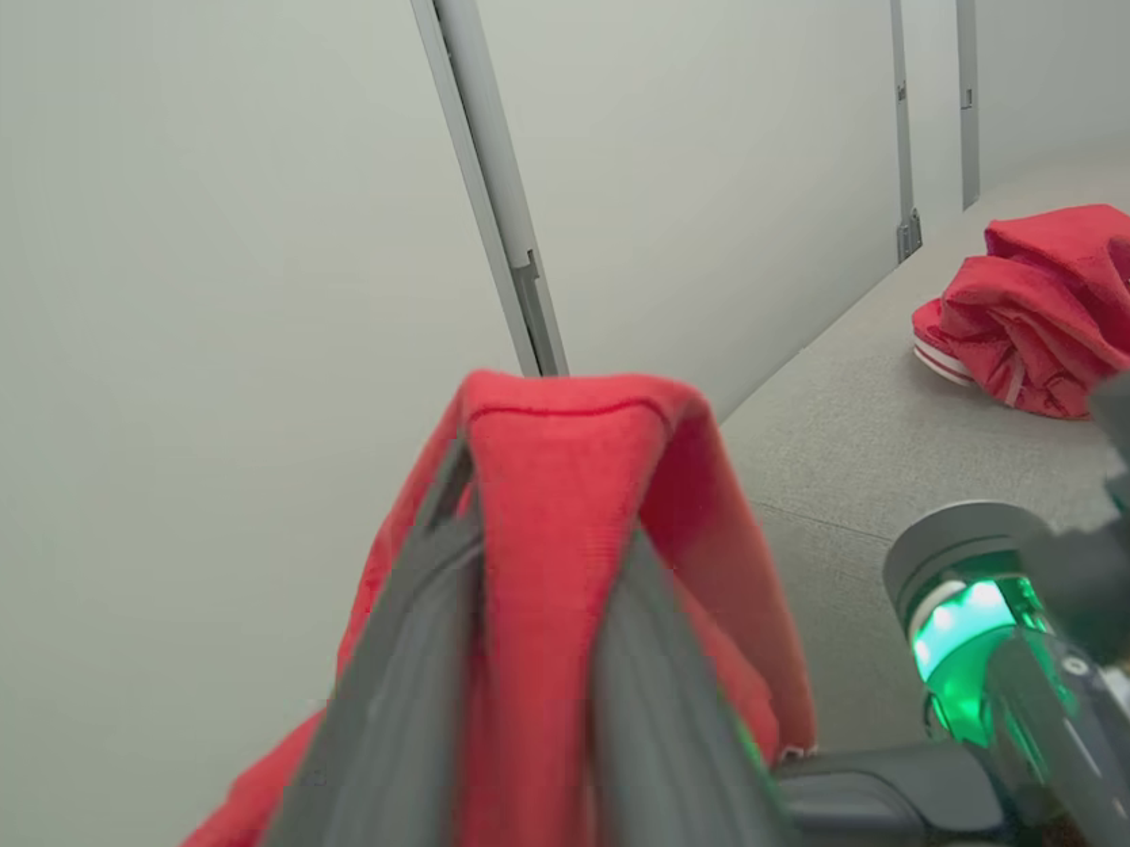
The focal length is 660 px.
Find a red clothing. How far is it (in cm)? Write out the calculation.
Pixel: (1039, 323)
Edges: (1008, 405), (1099, 205)
Size in pixels = √((1099 - 1008)² + (405 - 205)²) = 220 px
True size ≈ 14.5 cm
Distance = focal length × true size / size in pixels = 660 × 14.5 / 220 = 43.5 cm
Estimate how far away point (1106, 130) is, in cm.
113.6
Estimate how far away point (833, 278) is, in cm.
129.8
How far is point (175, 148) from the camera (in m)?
0.506
